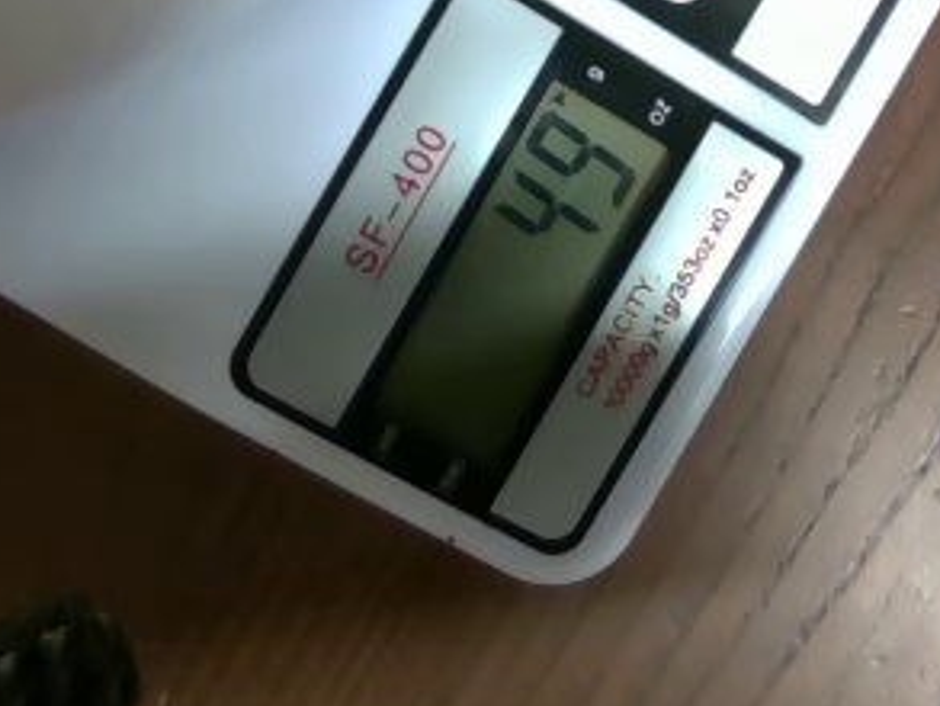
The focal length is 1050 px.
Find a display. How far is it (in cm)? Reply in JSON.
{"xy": [492, 341], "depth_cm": 14.8}
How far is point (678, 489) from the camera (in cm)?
16.8
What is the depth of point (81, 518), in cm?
16.8
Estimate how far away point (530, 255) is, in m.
0.148
